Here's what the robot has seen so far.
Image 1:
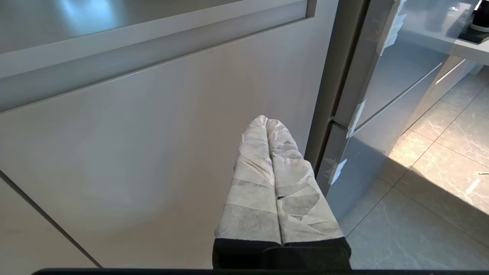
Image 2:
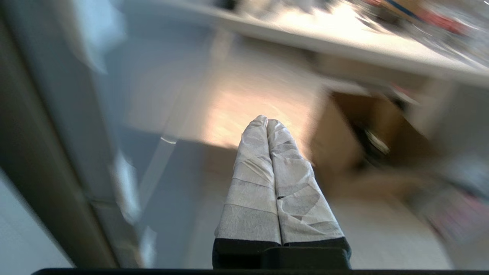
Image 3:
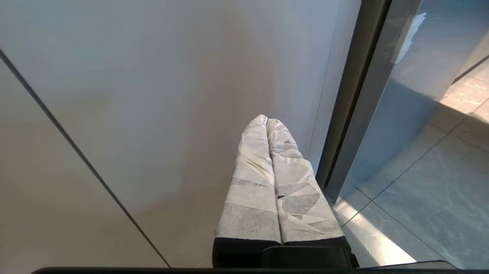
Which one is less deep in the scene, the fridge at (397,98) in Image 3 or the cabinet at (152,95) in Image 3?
cabinet
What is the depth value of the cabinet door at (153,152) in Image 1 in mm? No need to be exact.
329
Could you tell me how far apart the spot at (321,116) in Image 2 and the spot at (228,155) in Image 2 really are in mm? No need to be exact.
579
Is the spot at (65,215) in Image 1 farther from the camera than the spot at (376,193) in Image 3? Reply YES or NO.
NO
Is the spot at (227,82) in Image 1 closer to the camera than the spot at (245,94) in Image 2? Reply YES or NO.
YES
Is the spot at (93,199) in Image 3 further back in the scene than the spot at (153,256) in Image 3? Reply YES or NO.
NO
